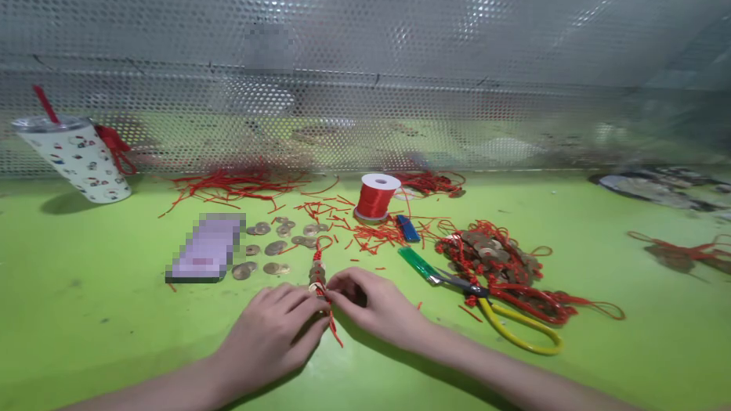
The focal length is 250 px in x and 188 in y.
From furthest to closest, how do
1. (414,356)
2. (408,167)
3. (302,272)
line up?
(408,167) → (302,272) → (414,356)

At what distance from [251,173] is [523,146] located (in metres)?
0.92

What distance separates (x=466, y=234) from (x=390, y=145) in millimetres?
590

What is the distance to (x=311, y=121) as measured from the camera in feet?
2.54

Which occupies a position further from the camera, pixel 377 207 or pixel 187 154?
pixel 187 154

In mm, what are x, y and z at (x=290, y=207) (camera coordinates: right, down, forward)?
(-151, 6, 473)

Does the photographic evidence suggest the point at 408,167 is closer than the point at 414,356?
No

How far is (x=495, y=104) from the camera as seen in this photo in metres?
0.69

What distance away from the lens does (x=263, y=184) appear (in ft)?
1.70

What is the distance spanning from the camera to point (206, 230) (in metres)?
0.36

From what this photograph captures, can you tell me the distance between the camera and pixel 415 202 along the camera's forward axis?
56.6 centimetres

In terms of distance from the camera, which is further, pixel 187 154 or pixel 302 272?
pixel 187 154

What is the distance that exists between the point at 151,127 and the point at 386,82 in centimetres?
55.8

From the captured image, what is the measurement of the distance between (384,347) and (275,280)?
0.548ft

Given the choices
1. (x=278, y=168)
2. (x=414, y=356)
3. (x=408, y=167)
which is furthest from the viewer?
(x=408, y=167)

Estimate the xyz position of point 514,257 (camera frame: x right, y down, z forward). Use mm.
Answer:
(228, 110, 431)

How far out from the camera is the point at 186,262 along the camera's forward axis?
0.30 meters

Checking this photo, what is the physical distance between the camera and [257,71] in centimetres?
47.6

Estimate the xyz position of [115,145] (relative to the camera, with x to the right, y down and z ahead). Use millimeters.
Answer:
(-431, -141, 363)

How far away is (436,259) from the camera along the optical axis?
1.359 ft

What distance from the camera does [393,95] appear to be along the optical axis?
2.024 ft

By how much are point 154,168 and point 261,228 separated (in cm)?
44.2

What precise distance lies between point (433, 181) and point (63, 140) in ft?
2.25
